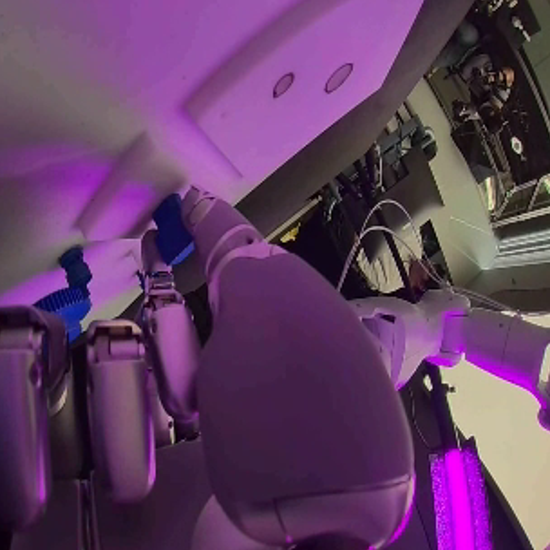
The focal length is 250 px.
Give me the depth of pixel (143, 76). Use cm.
The depth is 6 centimeters.
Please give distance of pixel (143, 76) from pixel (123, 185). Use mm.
~38 millimeters
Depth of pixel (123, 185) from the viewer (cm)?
Depth: 8 centimeters.
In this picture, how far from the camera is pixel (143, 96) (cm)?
Close to 6 centimeters.
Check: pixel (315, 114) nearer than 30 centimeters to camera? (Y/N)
Y
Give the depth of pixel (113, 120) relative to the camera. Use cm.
6 centimeters, roughly.
